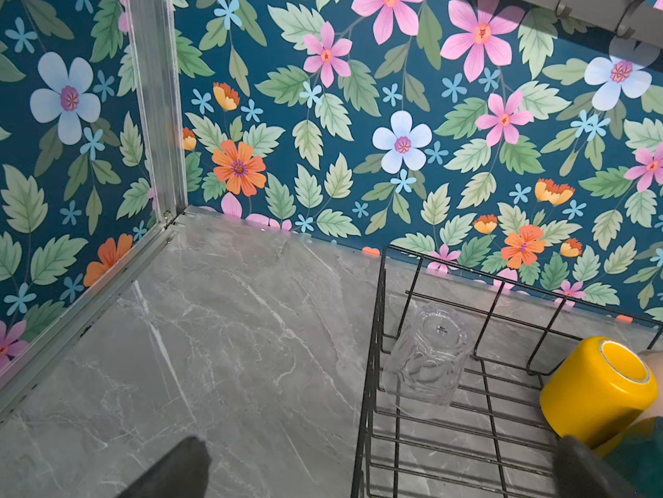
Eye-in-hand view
Of the right or left border of the picture, which does the yellow mug sit away from? Answer: left
With col = 1 - int(2 * x / width), which index would the yellow mug get, column 1 or column 0? Answer: column 0
The dish rack at (452, 491) would end up on which side, left or right, if the picture were turned through 360°? Answer: right
